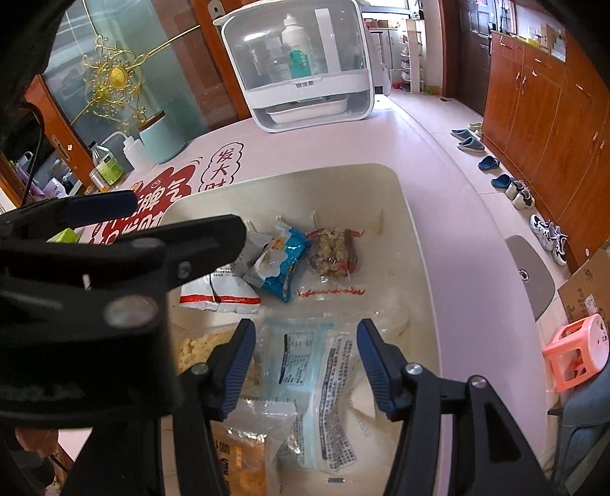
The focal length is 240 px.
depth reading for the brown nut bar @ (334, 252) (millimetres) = 214
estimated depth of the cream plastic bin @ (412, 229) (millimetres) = 145
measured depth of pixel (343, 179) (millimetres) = 203
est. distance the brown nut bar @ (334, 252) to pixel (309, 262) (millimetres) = 29
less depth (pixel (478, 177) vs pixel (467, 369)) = pixel (467, 369)
